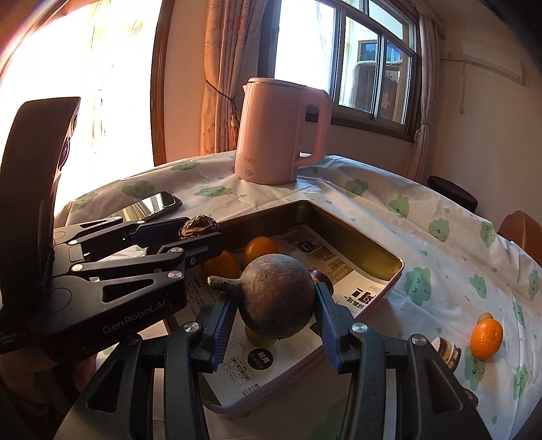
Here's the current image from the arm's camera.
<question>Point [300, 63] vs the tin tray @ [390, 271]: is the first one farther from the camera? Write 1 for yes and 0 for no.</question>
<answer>1</answer>
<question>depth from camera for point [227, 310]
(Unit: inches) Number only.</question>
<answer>3.7</answer>
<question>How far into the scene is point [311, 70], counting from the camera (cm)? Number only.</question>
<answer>106.0</answer>
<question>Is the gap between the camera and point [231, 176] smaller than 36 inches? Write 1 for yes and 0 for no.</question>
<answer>1</answer>
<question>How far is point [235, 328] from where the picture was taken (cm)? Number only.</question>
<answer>15.7</answer>
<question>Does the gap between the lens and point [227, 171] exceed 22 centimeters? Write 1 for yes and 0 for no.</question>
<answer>1</answer>
